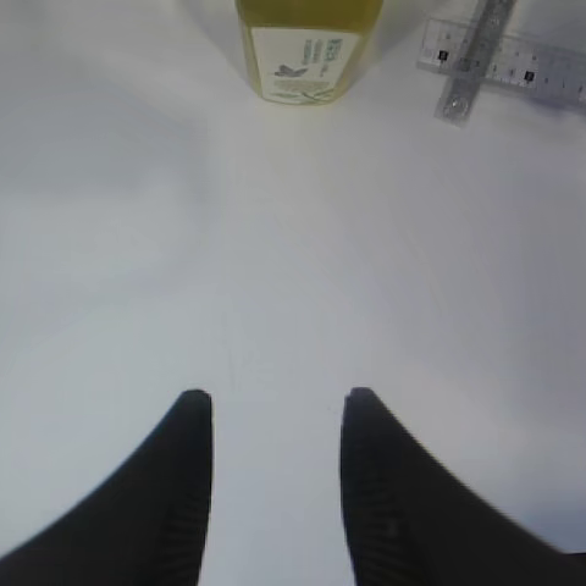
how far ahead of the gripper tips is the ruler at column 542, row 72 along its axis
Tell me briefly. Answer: It's 27.6 centimeters.
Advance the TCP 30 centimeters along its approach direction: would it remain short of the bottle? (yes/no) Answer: no
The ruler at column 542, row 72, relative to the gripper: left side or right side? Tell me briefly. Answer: Right, no doubt.
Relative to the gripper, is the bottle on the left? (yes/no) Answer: no
